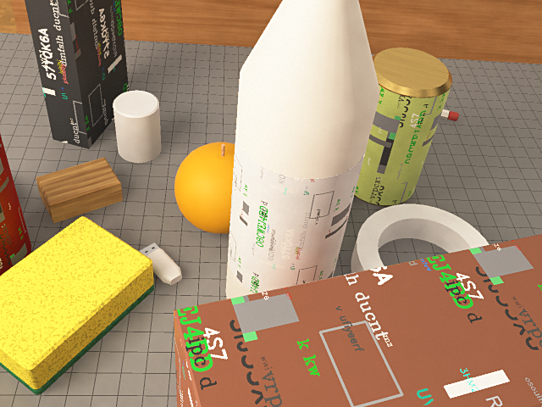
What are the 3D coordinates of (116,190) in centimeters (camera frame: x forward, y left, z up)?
(50.0, 12.6, 1.1)

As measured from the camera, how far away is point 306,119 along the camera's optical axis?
0.992 feet

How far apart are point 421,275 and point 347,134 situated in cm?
12.1

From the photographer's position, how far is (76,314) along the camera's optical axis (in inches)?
15.43

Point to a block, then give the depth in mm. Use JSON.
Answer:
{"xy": [79, 189], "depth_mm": 486}

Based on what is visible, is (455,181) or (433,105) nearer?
(433,105)

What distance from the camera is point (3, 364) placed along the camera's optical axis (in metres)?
0.39

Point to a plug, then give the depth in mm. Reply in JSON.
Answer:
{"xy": [163, 264], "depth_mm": 456}

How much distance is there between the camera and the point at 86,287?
407mm

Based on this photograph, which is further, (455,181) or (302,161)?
(455,181)

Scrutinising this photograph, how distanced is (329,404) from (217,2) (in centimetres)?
69.6

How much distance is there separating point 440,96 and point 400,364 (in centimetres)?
31.5

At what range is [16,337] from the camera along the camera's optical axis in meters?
0.38

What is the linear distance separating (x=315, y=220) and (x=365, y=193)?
18.3cm

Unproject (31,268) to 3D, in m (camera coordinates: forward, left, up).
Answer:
(0.414, 0.161, -0.044)

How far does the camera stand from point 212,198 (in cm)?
45.1

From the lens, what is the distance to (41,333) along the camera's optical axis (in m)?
0.38

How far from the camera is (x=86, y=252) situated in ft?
1.40

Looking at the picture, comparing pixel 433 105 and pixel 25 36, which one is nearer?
pixel 433 105
